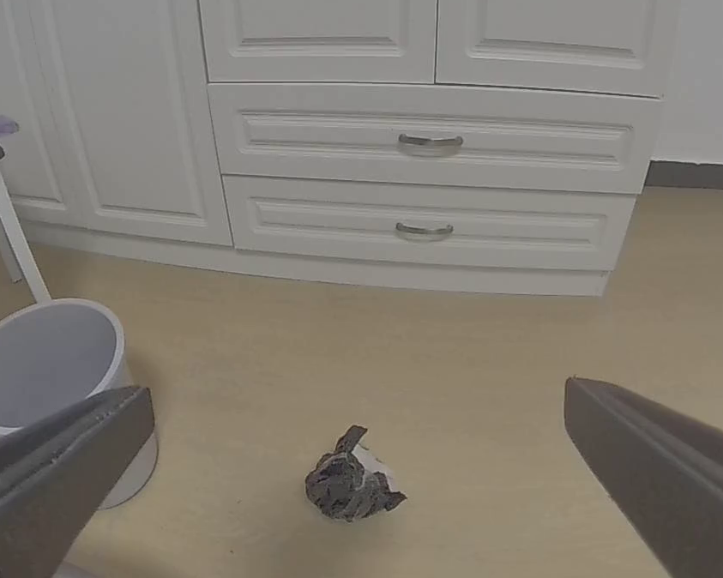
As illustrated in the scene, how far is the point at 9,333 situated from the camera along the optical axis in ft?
1.736

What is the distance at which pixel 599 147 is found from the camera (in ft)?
2.215

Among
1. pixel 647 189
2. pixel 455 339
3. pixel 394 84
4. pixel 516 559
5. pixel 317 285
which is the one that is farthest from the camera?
pixel 647 189

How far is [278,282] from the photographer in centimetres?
97.5

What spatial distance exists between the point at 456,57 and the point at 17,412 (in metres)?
0.852

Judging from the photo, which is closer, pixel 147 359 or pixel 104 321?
pixel 104 321

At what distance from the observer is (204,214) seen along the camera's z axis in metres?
0.888

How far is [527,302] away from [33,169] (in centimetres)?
117.0

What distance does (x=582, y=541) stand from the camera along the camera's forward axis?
549mm

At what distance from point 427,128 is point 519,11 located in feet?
0.785

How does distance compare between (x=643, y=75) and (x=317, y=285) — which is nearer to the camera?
(x=643, y=75)

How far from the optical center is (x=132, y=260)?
3.353 ft

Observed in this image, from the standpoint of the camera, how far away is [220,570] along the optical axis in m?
0.536

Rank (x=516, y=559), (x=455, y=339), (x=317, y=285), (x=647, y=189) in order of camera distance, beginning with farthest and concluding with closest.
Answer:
1. (x=647, y=189)
2. (x=317, y=285)
3. (x=455, y=339)
4. (x=516, y=559)

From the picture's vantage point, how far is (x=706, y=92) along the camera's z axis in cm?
104.5

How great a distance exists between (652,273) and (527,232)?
0.414 m

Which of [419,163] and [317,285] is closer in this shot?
[419,163]

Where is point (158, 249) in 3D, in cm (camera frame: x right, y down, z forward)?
(-47.4, -7.8, 98.2)

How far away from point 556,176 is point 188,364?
0.739m

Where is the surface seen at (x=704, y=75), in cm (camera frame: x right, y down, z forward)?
(104.0, -56.9, 101.2)

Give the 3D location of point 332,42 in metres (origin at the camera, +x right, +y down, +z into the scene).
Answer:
(-0.046, -0.385, 0.624)

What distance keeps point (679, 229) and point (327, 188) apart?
99.7cm

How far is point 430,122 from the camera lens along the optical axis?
68.7 cm
